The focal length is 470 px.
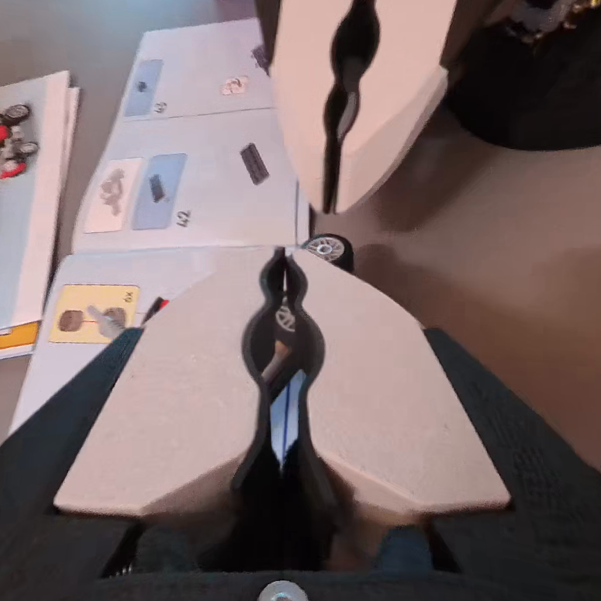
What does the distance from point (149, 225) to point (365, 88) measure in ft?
0.46

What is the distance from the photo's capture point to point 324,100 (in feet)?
0.52

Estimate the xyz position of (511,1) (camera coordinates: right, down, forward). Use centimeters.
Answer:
(8.5, -12.2, 19.1)

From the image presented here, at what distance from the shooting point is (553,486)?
0.222ft

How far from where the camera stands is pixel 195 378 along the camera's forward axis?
83mm

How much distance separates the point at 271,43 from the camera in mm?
166

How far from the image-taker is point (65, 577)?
0.183 ft

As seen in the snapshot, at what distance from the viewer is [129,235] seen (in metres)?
0.25

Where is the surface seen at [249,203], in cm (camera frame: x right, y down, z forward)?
(-2.8, -5.1, 24.7)

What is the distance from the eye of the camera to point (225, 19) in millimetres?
333

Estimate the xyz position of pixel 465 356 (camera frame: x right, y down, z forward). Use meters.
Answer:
(0.031, 0.011, 0.090)

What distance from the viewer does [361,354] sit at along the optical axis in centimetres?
8.9

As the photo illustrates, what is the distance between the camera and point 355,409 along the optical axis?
0.08m
